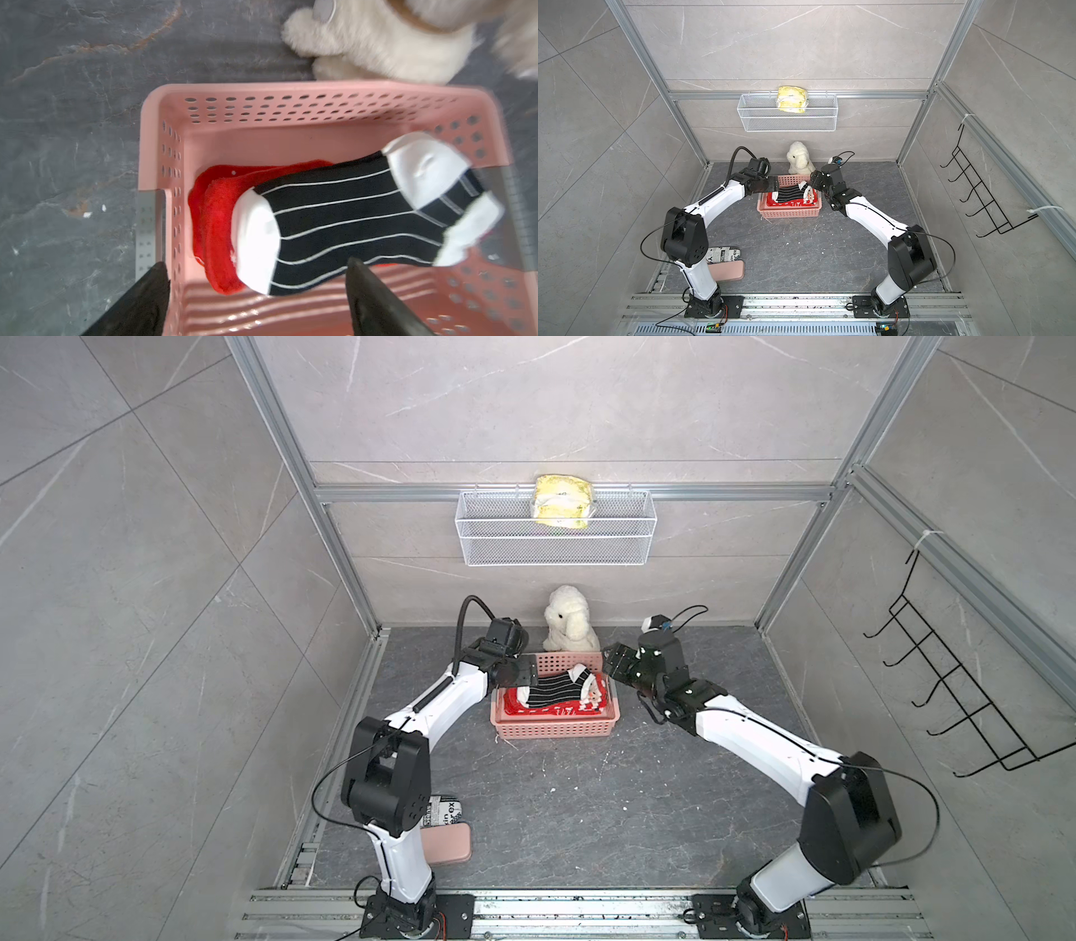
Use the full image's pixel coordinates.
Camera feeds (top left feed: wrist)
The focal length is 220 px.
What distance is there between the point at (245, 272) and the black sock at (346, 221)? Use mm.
about 84 mm
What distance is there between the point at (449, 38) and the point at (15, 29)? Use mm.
about 388 mm
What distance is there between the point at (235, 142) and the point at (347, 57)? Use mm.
about 135 mm
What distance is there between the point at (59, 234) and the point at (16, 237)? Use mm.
about 33 mm
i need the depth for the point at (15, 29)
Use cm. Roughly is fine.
about 20 cm
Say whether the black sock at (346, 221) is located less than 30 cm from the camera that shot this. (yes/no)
yes
